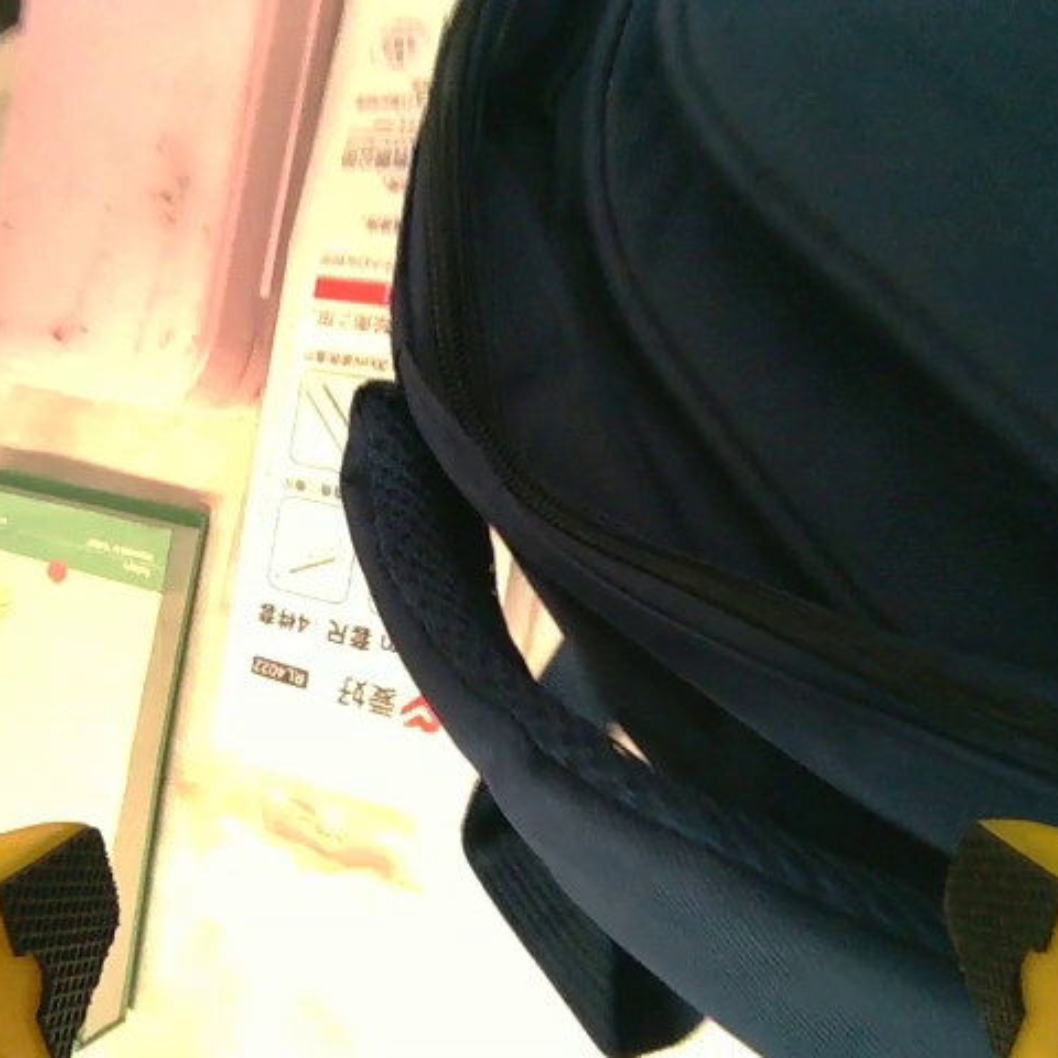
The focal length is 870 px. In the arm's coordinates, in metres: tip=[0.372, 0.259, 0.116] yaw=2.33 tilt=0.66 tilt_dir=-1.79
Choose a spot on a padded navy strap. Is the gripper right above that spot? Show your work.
Padded navy strap: at (483, 662)
Going straight down, the gripper lands at: (618, 806)
Error right in the picture ≈ -0.022 m
Error up in the picture ≈ 0.020 m
Picture right, in the arm's axes = (cos(yaw), sin(yaw)) = (cos(2.33), sin(2.33)) = (-0.688, 0.725)
Picture up, in the arm's axes = (-sin(yaw), cos(yaw)) = (-0.725, -0.688)
Move = error right × picture right + error up × picture up = -0.022 × (-0.688, 0.725) + 0.020 × (-0.725, -0.688) = (0.001, -0.030) m
Target = tip + move = (0.372, 0.259) + (0.001, -0.030) = (0.373, 0.229) m
Distance to move = √(0.001² + (-0.030)²) = 0.030 m
Lined up (within 0.02 m)? 0.030 ≥ 0.02, so no
